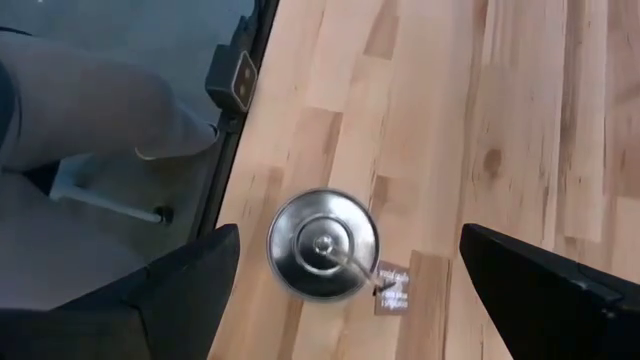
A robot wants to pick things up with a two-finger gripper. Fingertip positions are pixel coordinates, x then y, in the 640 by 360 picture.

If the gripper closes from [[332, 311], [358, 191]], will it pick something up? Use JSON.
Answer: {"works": true}

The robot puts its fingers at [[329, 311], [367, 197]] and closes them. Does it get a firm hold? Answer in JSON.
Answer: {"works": true}

